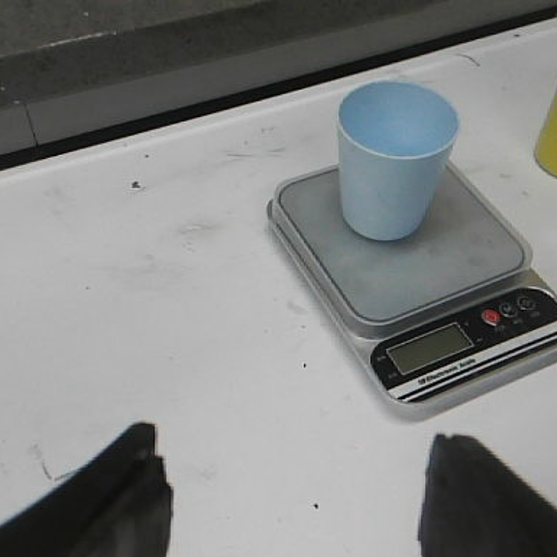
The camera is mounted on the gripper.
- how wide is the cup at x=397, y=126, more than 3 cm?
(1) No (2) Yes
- 2
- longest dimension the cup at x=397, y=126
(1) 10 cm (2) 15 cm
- 1
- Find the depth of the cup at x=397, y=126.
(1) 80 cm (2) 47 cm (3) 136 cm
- 2
